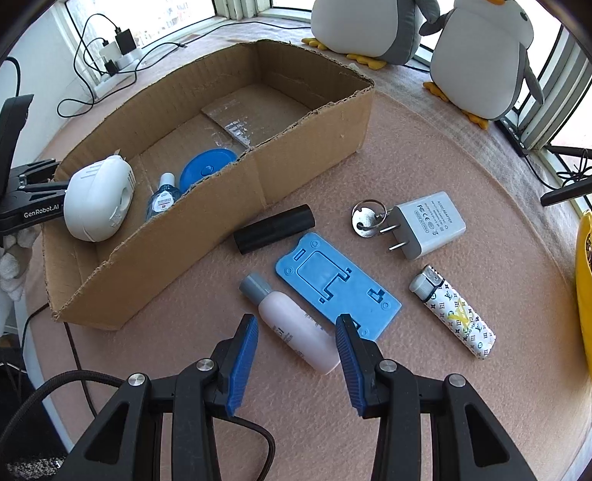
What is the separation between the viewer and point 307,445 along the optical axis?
0.347 feet

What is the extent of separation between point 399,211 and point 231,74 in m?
0.225

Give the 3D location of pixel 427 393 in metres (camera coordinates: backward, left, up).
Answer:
(-0.060, -0.046, -0.052)

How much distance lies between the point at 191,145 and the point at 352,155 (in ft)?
0.484

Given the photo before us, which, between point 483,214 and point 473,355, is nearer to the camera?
point 473,355

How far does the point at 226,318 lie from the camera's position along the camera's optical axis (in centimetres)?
14.0

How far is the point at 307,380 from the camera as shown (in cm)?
12.4

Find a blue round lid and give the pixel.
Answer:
[207, 169]

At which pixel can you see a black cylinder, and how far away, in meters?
(274, 229), 0.149 meters

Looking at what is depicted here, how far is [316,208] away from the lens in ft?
0.550

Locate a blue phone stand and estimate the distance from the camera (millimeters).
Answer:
(337, 286), 140 millimeters

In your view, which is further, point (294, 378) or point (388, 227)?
point (388, 227)

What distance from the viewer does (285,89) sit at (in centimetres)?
21.4

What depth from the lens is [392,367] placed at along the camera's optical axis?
71mm

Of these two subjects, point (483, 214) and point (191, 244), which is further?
point (483, 214)

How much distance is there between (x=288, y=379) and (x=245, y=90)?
0.914ft

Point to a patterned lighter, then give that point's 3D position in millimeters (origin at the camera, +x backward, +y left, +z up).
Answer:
(454, 311), at (-124, -103, -44)

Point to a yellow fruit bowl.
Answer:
(586, 300)

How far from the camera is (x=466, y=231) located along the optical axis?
15.6 centimetres

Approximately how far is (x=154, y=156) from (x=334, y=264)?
0.201m

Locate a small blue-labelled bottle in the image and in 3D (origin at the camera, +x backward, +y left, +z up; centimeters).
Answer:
(163, 196), at (-15.2, 9.6, 3.3)

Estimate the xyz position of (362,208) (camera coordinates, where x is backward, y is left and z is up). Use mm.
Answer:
(-159, -46, 23)

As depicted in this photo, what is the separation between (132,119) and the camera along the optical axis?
0.564ft
